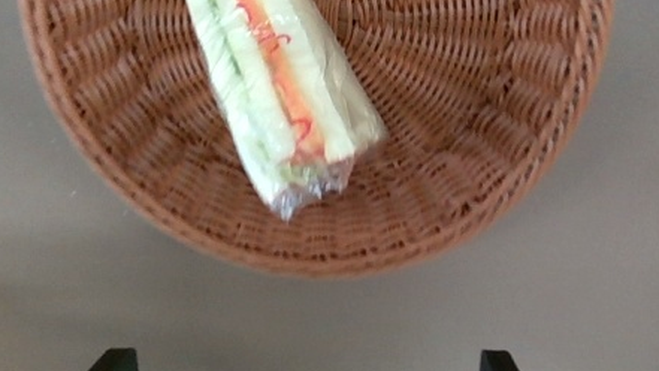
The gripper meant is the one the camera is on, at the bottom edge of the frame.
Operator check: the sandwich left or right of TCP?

The answer is left.

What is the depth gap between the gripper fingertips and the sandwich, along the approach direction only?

Roughly 9.9cm ahead of the tips.

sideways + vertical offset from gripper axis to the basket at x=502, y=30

Go 9.6cm right and 10.4cm up.

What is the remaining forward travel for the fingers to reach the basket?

Something like 18.5cm.

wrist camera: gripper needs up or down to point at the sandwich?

The answer is up.

